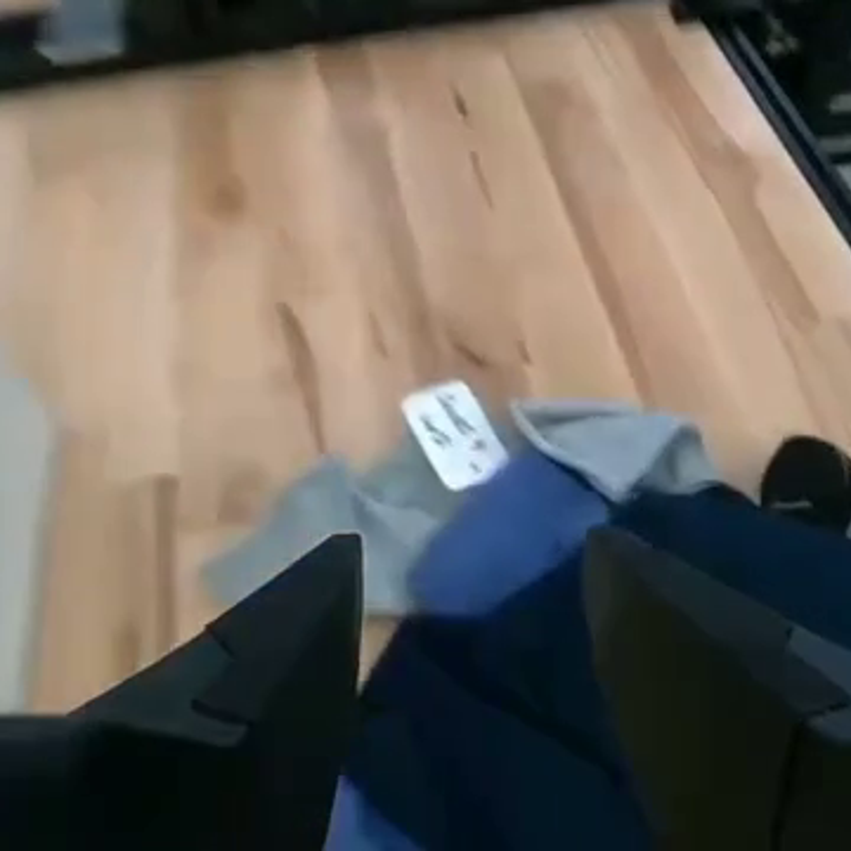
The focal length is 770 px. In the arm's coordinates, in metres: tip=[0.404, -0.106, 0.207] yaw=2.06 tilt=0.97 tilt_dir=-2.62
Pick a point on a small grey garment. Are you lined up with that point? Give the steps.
Small grey garment: pixel (339, 507)
Going straight down, the gripper lands at: (469, 802)
Offset right in the image ≈ -0.050 m
Offset up in the image ≈ 0.113 m
Image right, in the arm's axes = (cos(yaw), sin(yaw)) = (cos(2.06), sin(2.06)) = (-0.470, 0.883)
Image up, in the arm's axes = (-sin(yaw), cos(yaw)) = (-0.883, -0.470)
Move = offset right × image right + offset up × image up = -0.050 × (-0.470, 0.883) + 0.113 × (-0.883, -0.470) = (-0.076, -0.097) m
Target = tip + move = (0.404, -0.106) + (-0.076, -0.097) = (0.328, -0.203) m
Length of the move = √((-0.076)² + (-0.097)²) = 0.123 m
Lined up (within 0.02 m)? 0.123 ≥ 0.02, so no
